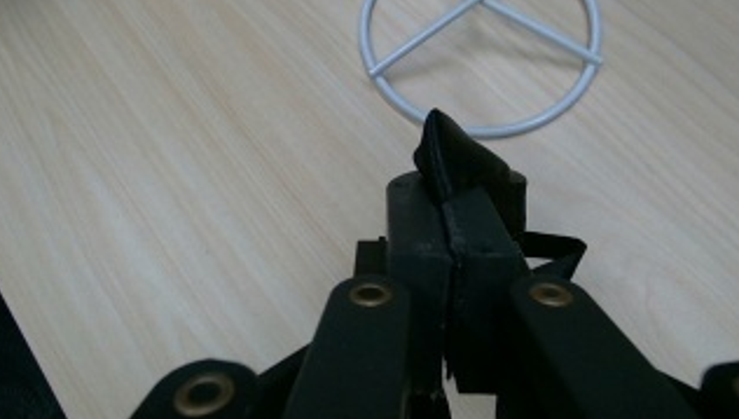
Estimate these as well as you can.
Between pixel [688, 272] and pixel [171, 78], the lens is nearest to pixel [688, 272].
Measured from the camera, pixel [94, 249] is 27.1cm away.
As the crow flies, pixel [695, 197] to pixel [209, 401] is 26.7cm.
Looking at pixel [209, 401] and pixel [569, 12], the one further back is pixel [569, 12].
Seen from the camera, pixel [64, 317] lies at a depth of 26.3cm.
